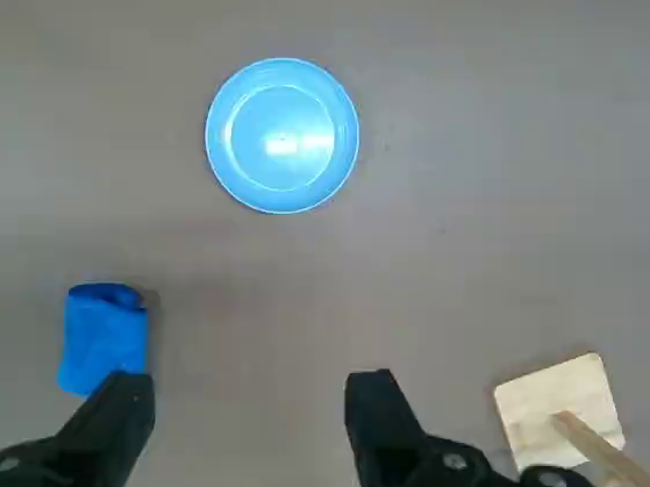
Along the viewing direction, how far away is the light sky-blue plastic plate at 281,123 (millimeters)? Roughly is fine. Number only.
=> 593
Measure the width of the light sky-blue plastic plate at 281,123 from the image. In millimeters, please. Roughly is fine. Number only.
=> 199
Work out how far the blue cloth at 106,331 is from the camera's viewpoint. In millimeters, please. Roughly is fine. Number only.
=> 596
